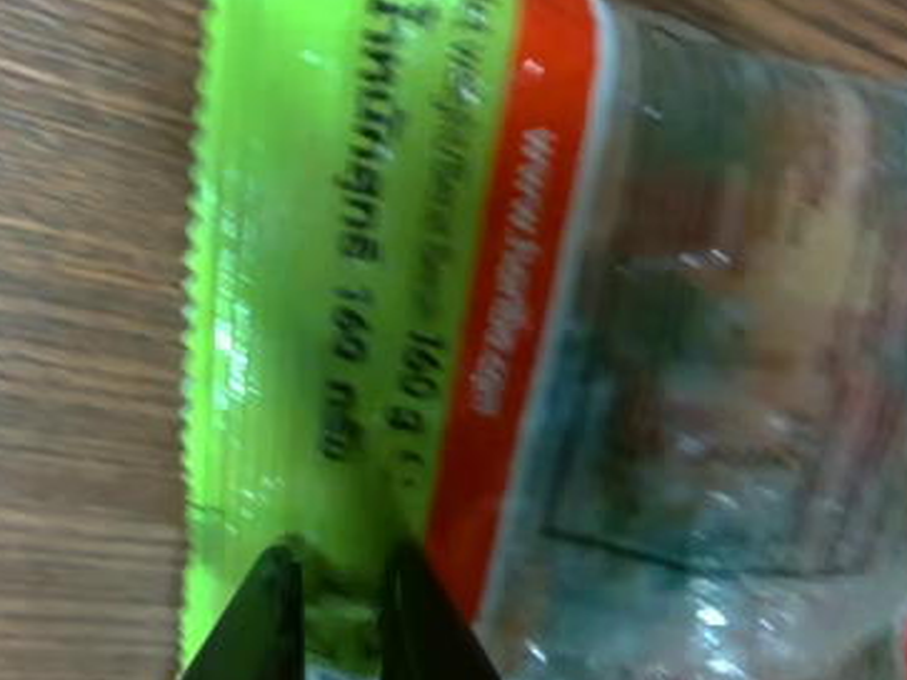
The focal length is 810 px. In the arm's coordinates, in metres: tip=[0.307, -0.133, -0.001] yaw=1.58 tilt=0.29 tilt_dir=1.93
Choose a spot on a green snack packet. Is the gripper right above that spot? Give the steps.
Green snack packet: pixel (670, 303)
Spot straight below the gripper: (341, 589)
Gap right in the image ≈ 0.036 m
Gap up in the image ≈ 0.033 m
Image right, in the arm's axes = (cos(yaw), sin(yaw)) = (cos(1.58), sin(1.58)) = (-0.009, 1.000)
Image up, in the arm's axes = (-sin(yaw), cos(yaw)) = (-1.000, -0.009)
Move = gap right × image right + gap up × image up = 0.036 × (-0.009, 1.000) + 0.033 × (-1.000, -0.009) = (-0.033, 0.036) m
Target = tip + move = (0.307, -0.133) + (-0.033, 0.036) = (0.274, -0.097) m
Distance to move = √((-0.033)² + 0.036²) = 0.049 m
Lined up (within 0.02 m)? 0.049 ≥ 0.02, so no
